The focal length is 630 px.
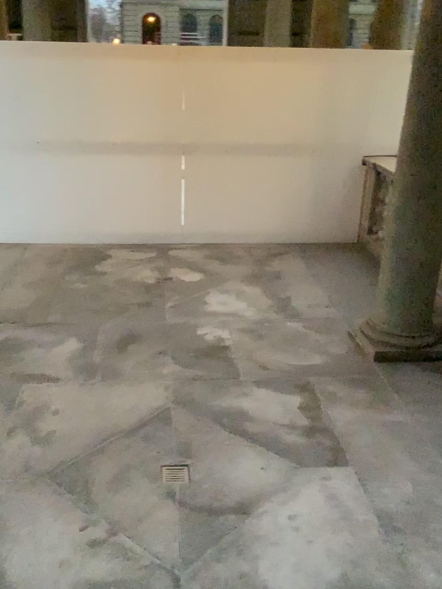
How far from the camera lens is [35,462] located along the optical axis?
3.41 metres

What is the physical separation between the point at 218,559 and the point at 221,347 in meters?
2.14

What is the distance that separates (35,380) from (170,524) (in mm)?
1688

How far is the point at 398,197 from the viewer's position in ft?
14.5

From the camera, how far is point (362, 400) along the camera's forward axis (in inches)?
162

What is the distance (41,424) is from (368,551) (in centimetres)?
200

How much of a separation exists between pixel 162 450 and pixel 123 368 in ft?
3.39

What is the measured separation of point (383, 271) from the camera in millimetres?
4628

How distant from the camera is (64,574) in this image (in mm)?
2700

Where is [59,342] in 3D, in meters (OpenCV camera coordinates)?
(-1.25, 0.37, 4.79)

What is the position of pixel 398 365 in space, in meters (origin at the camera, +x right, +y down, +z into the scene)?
(1.29, 0.52, 4.59)

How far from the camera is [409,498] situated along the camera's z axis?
324cm

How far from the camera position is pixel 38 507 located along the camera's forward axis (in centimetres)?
308

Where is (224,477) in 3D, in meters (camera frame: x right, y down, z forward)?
(0.02, 0.99, 3.36)

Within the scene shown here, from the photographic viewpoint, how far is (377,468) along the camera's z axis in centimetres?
346

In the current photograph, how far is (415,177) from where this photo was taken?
4291 millimetres
